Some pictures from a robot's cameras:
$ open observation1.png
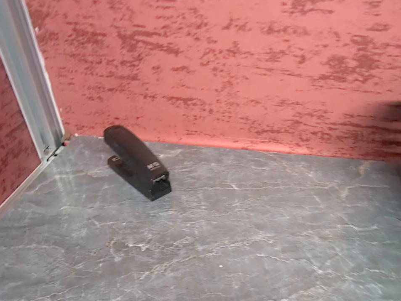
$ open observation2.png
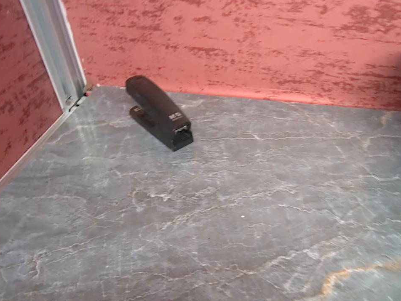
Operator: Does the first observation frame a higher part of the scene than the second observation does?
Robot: yes
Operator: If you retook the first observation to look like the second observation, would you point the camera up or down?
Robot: down
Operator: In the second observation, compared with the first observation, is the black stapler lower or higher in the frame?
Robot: higher
